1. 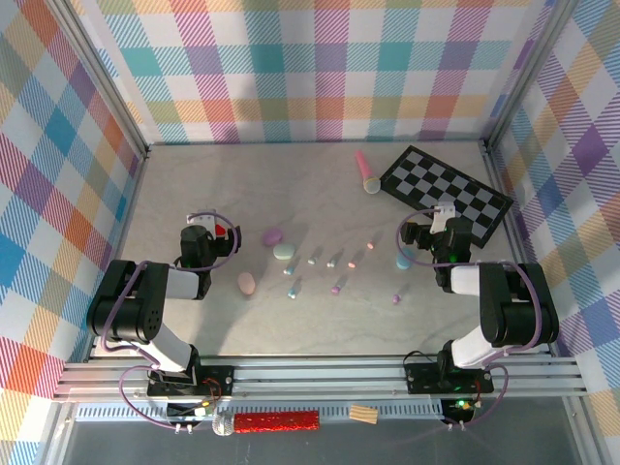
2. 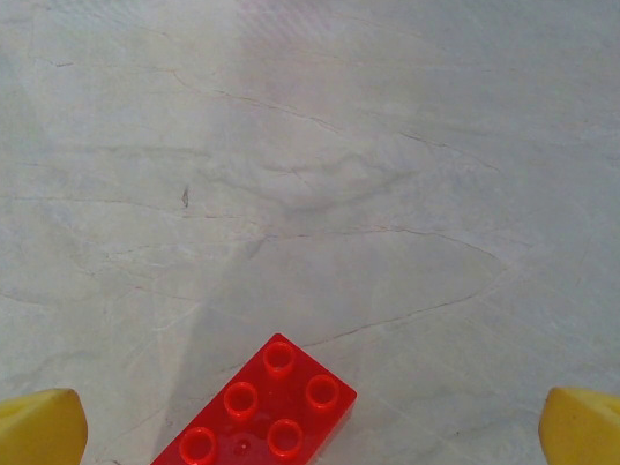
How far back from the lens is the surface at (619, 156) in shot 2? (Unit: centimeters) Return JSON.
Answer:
{"result_cm": 23.1}
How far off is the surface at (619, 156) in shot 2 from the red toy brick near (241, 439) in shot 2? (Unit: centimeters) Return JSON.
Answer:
{"result_cm": 23.0}
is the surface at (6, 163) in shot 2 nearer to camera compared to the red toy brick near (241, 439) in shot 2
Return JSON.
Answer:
{"result": false}
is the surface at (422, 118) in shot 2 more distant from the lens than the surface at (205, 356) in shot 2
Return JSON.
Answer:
{"result": true}
